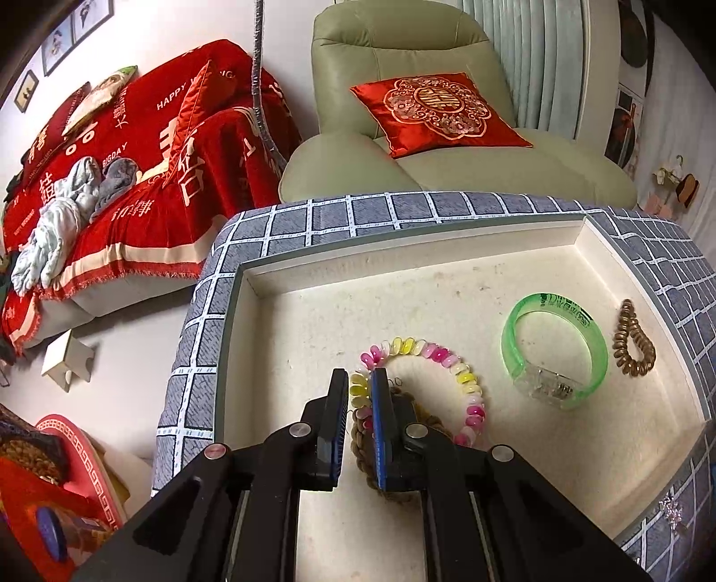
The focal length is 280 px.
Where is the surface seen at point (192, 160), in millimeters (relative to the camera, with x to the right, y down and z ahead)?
(-384, -332, 477)

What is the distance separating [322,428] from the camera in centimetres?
8.1

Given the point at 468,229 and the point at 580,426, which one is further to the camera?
the point at 468,229

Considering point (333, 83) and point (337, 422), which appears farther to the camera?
point (333, 83)

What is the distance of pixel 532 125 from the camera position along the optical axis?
79.3cm

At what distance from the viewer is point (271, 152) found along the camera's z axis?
559 millimetres

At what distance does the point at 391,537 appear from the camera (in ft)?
0.30

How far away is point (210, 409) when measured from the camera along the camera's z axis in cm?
13.9

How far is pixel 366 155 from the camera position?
51.7cm

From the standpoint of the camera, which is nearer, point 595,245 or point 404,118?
point 595,245

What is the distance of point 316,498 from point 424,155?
659 millimetres

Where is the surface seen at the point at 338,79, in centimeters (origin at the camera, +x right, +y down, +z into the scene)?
(-7.7, -76.0, 69.5)

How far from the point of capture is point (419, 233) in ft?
0.57

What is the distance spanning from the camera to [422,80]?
617 millimetres

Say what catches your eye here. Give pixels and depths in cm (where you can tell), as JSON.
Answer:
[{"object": "pink-and-yellow bead bracelet", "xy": [466, 381]}, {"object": "braided brown bracelet", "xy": [358, 439]}, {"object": "cream tray", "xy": [287, 278], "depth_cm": 18.0}, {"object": "red box", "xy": [58, 493]}, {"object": "brown coil band", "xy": [633, 345]}, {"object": "green bangle", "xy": [595, 336]}]

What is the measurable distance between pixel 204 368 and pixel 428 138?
660 mm

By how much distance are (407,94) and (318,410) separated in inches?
32.34

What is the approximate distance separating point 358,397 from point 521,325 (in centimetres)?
10.9
